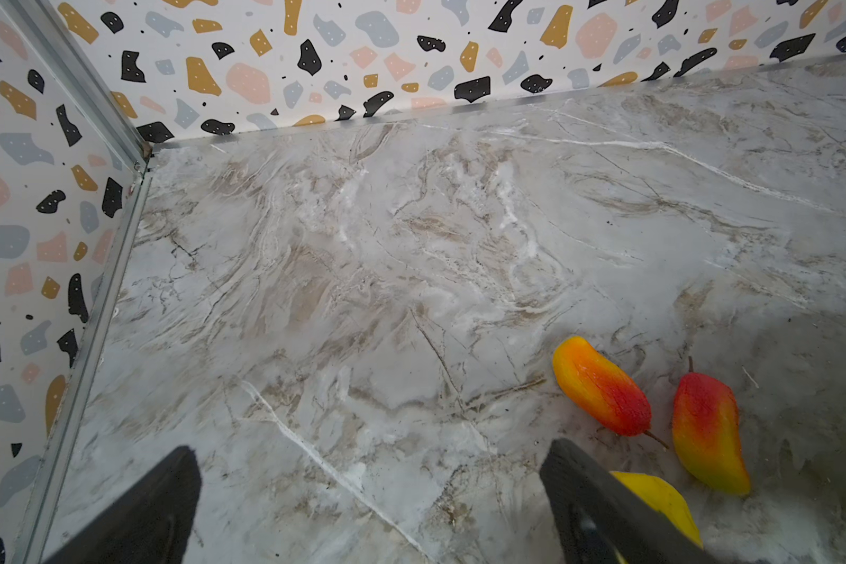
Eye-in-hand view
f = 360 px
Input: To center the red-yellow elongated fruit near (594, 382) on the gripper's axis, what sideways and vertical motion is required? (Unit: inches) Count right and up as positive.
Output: +7.2, -4.8
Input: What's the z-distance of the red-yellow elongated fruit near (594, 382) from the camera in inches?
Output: 11.3
